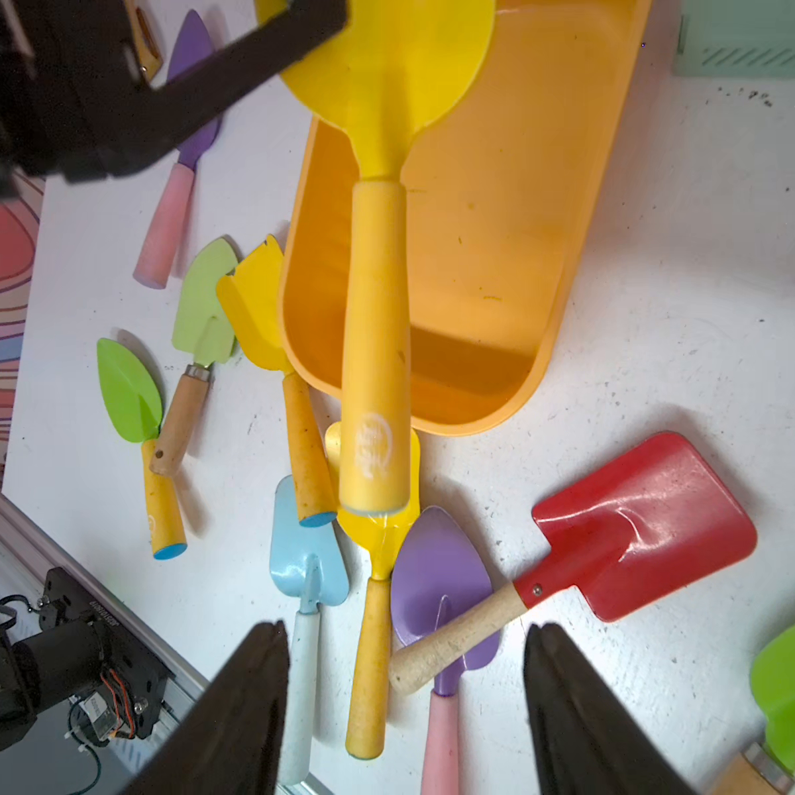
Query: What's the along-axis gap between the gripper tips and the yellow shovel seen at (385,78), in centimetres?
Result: Approximately 10.3 centimetres.
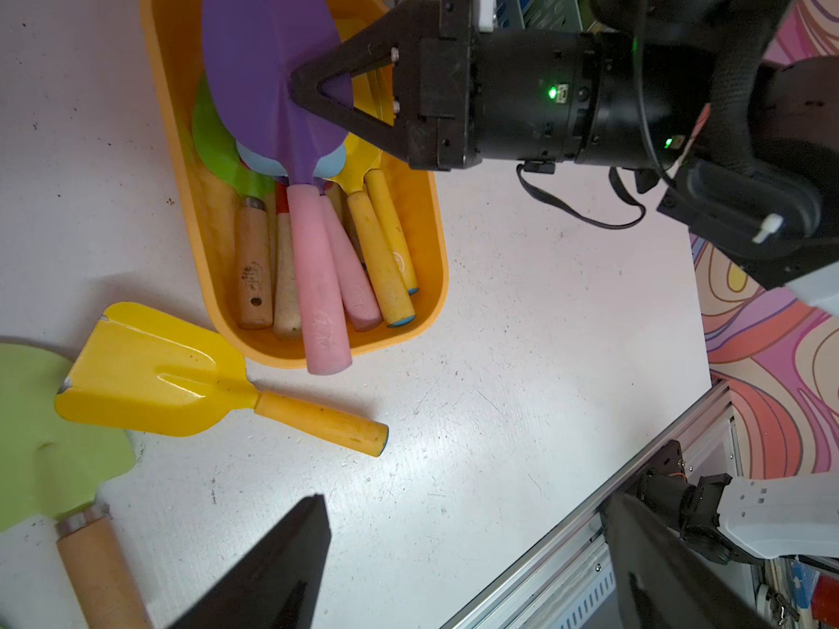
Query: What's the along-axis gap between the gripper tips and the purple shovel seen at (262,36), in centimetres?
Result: Approximately 17.6 centimetres.
